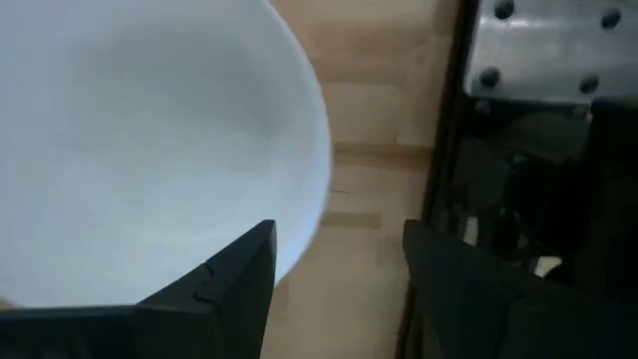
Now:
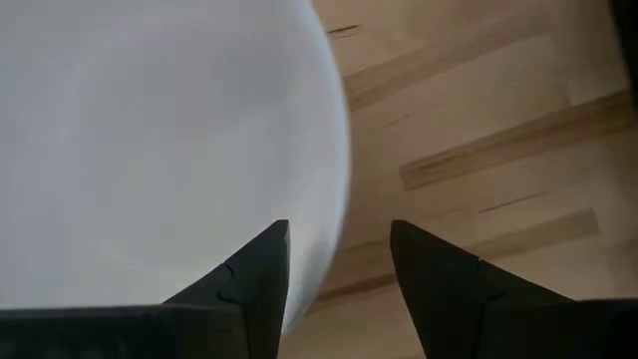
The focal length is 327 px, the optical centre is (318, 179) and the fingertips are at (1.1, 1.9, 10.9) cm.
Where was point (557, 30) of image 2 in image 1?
[407, 89]
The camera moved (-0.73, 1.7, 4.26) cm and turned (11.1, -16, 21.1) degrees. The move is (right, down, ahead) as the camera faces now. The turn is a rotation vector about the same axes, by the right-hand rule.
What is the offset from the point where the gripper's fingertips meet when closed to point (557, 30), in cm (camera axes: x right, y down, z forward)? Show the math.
Same point in image 1: (407, 89)
Lens distortion: small
Without the rotation = (407, 89) rotated by (-11.1, 16, -21.1) degrees = (476, 103)
Shift in x = 476 - 557 = -81 px
Pixels from centre = 476 - 318 = 158 px
Depth = (focal length * move right - pixels from centre * move ahead) / shift = (327 * (-0.73) - 158 * 4.26) / (-81) = (-238.71 - 673.08) / (-81) = -911.79 / (-81) = 11.3 cm
Right of the camera = (x - centre x) * depth / focal length = (557 - 318) * 11.3 / 327 = 8.3 cm
Down from the camera = (y - centre y) * depth / focal length = (30 - 179) * 11.3 / 327 = -5.1 cm
Offset = (right, down, depth) - fingertips = (8.3, -5.1, 11.3) - (1.1, 1.9, 10.9) = (7.2, -7.0, 0.4) cm
Between the fingers? no
